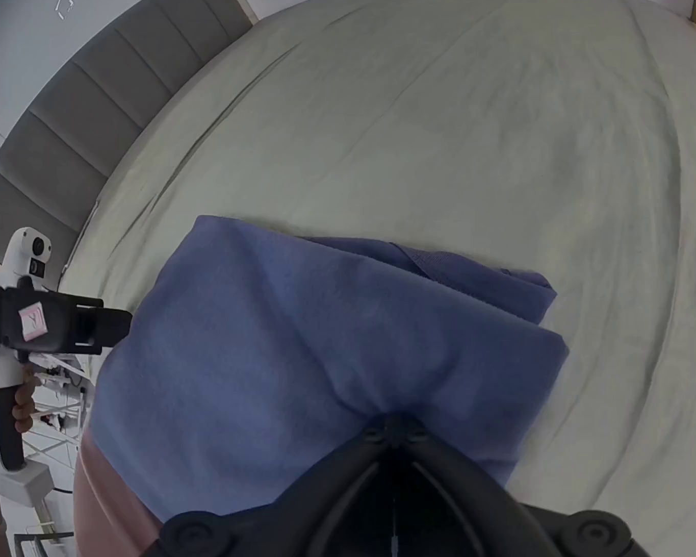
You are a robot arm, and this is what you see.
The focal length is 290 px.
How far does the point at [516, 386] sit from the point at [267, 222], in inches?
about 7.1 in

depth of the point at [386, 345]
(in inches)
about 4.5 in

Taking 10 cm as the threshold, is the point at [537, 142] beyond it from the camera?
yes

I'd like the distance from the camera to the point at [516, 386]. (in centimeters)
about 9.2 cm

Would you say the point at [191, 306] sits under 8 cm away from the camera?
no

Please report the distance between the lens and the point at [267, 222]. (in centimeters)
about 19.8 cm

